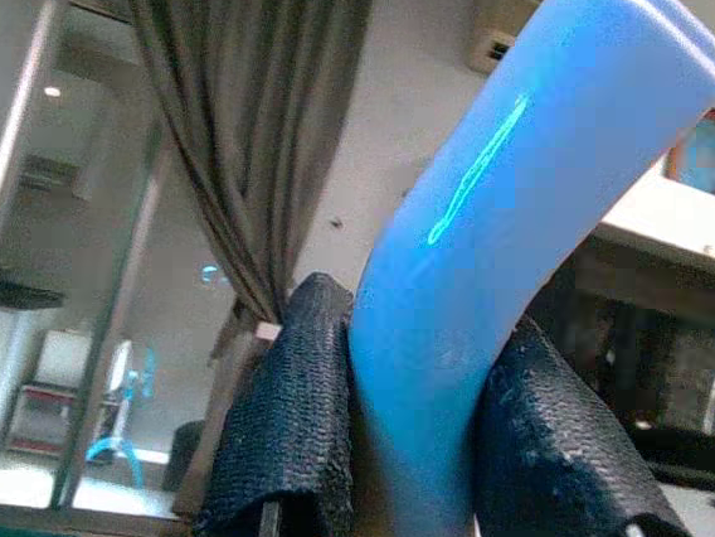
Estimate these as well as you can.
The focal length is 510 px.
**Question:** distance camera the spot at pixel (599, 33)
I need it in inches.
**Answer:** It's about 2.4 inches away.

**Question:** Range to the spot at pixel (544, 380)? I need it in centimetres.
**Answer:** It's 6.5 centimetres away.

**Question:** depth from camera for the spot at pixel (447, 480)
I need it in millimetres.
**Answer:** The depth is 73 millimetres.

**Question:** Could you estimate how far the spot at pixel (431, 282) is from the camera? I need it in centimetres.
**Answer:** 6.7 centimetres from the camera.

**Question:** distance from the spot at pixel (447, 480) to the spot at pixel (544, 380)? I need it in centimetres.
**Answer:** roughly 2.1 centimetres

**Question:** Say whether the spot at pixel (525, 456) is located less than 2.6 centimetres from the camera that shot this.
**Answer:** nope

